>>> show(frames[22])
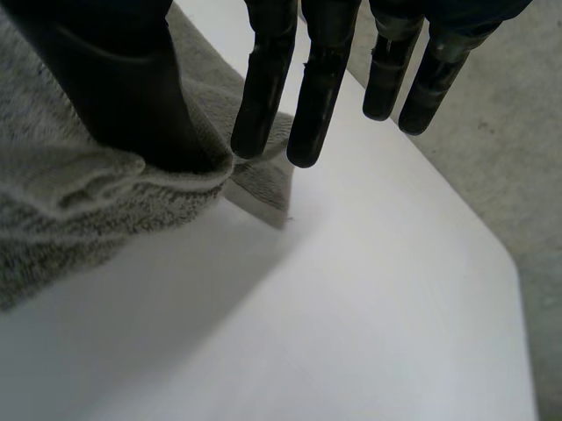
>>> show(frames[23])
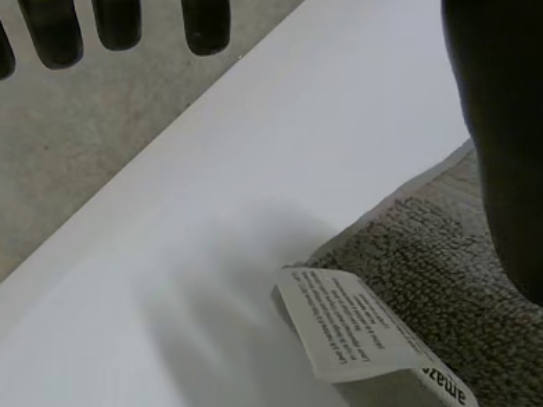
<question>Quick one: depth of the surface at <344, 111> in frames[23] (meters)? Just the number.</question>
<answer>0.347</answer>
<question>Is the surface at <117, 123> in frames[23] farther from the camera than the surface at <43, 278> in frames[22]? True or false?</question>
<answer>True.</answer>
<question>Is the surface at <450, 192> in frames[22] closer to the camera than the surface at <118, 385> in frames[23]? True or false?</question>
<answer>False.</answer>
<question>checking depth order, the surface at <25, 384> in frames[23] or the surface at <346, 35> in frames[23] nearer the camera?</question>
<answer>surface at <25, 384> in frames[23]</answer>
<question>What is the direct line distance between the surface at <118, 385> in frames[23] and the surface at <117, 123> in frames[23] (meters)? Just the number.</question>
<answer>0.336</answer>
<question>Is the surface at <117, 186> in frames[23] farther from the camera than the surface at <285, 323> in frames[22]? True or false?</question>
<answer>True.</answer>
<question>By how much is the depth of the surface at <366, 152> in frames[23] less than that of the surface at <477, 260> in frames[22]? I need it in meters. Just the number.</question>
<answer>0.216</answer>
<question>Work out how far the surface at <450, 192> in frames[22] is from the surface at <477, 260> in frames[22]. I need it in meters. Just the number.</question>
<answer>0.156</answer>
